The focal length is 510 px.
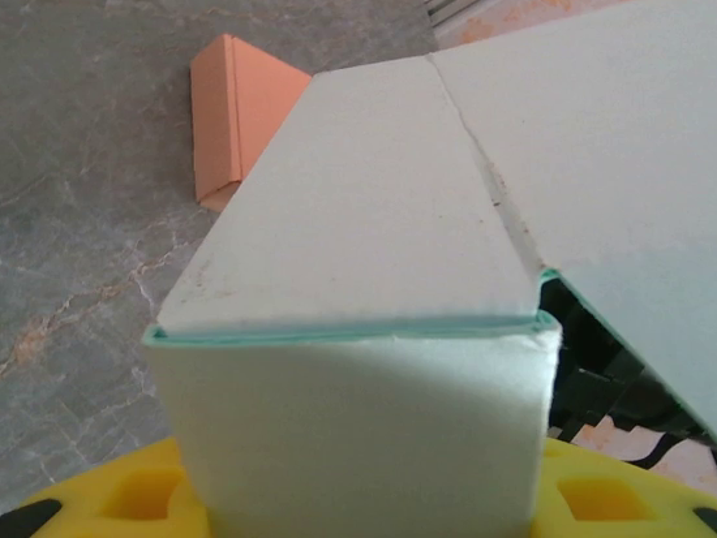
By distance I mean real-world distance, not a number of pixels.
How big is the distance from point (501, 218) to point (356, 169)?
0.03 m

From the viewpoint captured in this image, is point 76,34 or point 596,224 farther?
point 76,34

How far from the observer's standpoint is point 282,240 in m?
0.06

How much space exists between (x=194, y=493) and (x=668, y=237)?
0.07 m

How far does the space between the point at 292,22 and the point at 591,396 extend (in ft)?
1.32

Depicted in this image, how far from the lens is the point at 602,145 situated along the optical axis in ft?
0.24

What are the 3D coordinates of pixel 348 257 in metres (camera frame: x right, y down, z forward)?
(-0.001, -0.001, 0.059)

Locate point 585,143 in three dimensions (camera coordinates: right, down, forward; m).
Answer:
(0.034, -0.019, 0.074)

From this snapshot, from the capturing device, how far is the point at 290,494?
5.9cm

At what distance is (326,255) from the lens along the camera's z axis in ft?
0.20

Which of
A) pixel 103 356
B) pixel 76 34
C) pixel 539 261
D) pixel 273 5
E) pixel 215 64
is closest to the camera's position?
pixel 539 261

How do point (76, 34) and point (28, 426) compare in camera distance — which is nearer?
point (28, 426)

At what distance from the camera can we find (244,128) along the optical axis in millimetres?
313

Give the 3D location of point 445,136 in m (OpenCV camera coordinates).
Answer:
(0.014, -0.022, 0.082)

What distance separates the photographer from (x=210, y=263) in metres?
0.06

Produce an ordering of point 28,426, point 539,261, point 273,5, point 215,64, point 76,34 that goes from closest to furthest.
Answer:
1. point 539,261
2. point 28,426
3. point 76,34
4. point 215,64
5. point 273,5

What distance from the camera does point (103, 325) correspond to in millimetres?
263

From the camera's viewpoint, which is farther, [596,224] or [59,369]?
[59,369]

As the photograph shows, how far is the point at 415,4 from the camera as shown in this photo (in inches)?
25.94

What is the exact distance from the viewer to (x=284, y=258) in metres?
0.06

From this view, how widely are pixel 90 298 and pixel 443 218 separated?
0.25 metres

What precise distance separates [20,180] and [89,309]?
70mm

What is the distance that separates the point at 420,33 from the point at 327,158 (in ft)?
2.10
